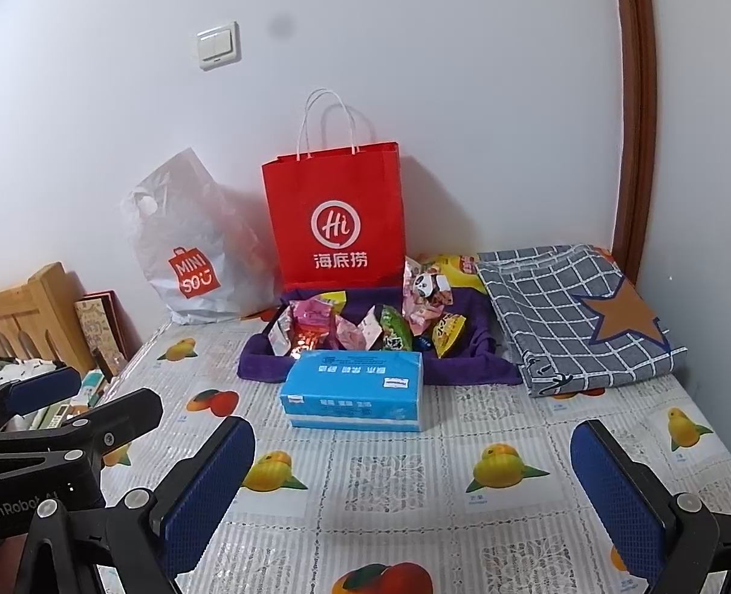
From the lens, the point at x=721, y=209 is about three hundred fifty-eight millimetres away.
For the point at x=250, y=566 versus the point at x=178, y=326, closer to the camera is the point at x=250, y=566.
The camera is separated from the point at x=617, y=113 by five hundred forty-eight millimetres.
